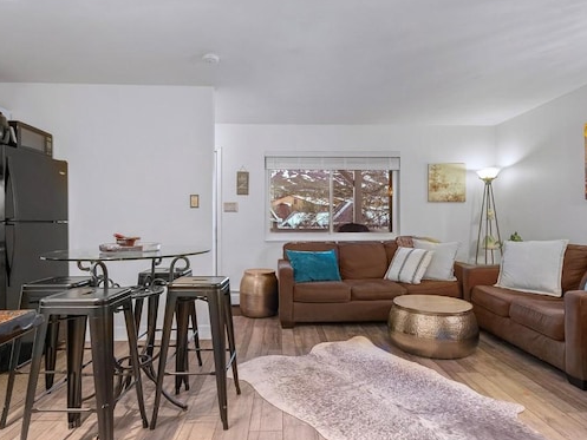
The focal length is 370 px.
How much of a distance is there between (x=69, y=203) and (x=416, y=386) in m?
3.33

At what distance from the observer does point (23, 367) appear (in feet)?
9.44

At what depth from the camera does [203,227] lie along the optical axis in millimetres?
3576

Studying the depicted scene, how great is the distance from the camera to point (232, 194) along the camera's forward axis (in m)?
4.93

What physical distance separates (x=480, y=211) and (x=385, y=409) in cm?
376

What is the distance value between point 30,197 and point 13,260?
1.63ft

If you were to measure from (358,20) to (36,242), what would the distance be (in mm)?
2936

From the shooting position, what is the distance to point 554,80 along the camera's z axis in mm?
3413

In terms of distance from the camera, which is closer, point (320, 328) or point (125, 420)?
point (125, 420)

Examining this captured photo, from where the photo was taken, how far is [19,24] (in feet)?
7.90

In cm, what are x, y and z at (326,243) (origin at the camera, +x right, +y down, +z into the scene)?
(41, 29, 455)

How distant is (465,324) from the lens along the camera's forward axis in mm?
2901

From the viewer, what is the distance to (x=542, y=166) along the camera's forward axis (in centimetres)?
413

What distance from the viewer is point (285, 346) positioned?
3289 mm

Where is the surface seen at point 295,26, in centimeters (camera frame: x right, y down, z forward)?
(2, -128, 244)

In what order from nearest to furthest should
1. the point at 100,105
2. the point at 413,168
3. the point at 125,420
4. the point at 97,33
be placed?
the point at 125,420 → the point at 97,33 → the point at 100,105 → the point at 413,168

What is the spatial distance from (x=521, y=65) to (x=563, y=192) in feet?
5.03

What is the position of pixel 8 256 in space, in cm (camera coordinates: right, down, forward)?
(-209, 27, 274)

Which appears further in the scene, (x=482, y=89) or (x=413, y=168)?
(x=413, y=168)

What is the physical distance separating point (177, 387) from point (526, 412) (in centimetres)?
211

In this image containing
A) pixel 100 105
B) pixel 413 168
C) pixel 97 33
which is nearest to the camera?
pixel 97 33

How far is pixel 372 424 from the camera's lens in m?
2.00

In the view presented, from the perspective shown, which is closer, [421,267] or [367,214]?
[421,267]
